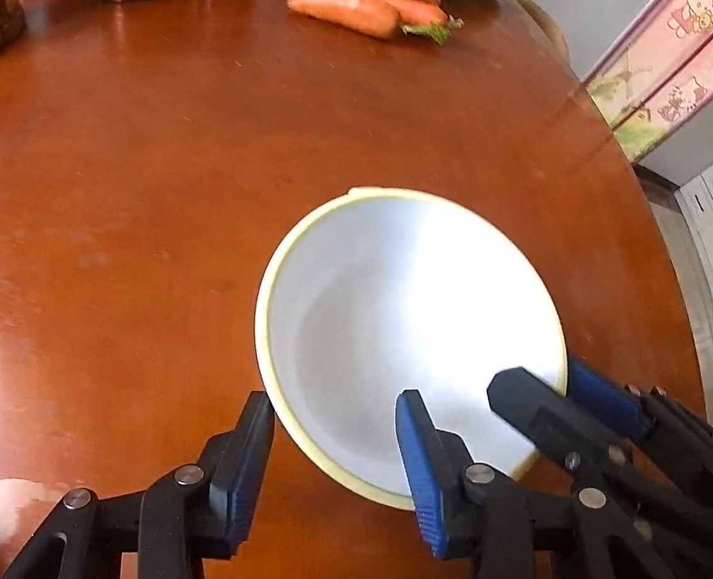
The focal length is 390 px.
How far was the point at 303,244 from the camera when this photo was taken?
0.125 m

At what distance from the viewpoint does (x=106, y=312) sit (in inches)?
5.46

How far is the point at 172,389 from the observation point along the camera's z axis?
137 millimetres

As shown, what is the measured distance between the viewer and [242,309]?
6.24 inches

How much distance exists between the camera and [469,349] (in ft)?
0.507

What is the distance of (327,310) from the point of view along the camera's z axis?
14.0 cm

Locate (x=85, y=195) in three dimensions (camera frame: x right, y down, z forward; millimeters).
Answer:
(-135, -49, 154)

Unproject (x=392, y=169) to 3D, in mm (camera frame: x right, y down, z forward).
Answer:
(21, -69, 215)

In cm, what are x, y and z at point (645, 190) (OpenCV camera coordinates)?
(193.9, -67.5, 197.5)

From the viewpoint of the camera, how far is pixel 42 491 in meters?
0.101

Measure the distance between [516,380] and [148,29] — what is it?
32.4 centimetres

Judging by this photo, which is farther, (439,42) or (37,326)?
(439,42)

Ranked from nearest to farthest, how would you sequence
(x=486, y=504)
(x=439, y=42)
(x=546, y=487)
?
(x=486, y=504) < (x=546, y=487) < (x=439, y=42)

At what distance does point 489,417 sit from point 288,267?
0.094 metres

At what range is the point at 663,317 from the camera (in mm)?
263

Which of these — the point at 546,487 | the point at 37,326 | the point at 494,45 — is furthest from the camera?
the point at 494,45

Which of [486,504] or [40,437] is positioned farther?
[40,437]

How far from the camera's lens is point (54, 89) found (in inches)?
6.68

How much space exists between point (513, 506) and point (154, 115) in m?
0.239

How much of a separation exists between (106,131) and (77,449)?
0.167 m

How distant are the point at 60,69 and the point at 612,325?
0.434 m

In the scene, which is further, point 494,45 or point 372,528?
point 494,45

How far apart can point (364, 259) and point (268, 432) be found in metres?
0.074
